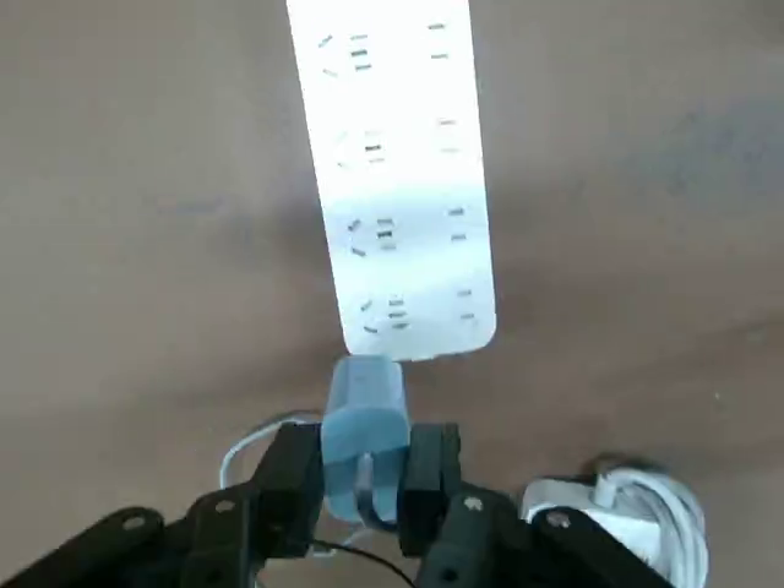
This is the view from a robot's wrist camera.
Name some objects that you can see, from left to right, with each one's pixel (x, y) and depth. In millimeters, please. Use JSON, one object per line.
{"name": "white power strip", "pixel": [388, 90], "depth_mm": 220}
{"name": "white charger with cable", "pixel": [653, 515], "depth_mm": 270}

